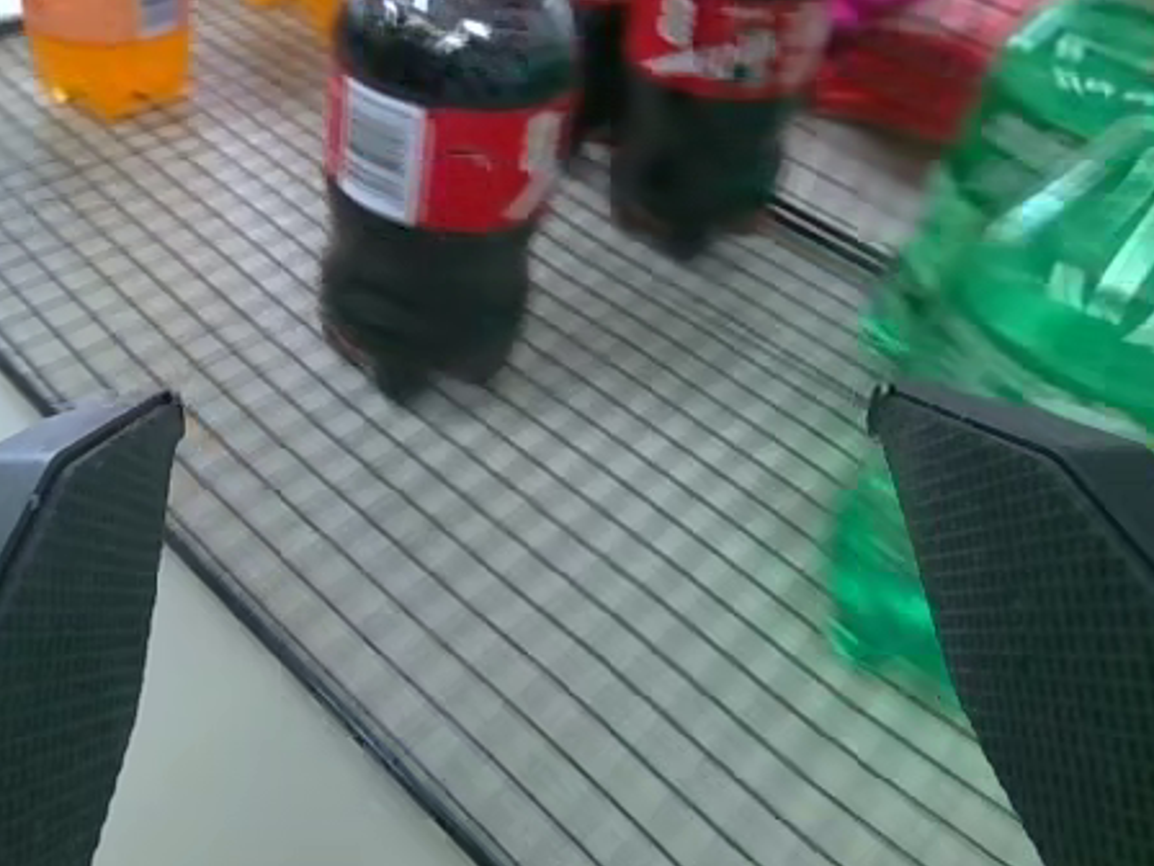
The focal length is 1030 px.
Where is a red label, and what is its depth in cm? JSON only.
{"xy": [454, 171], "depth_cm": 26.0}
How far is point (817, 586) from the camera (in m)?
0.269
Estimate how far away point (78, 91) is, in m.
0.392
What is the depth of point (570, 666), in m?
0.245
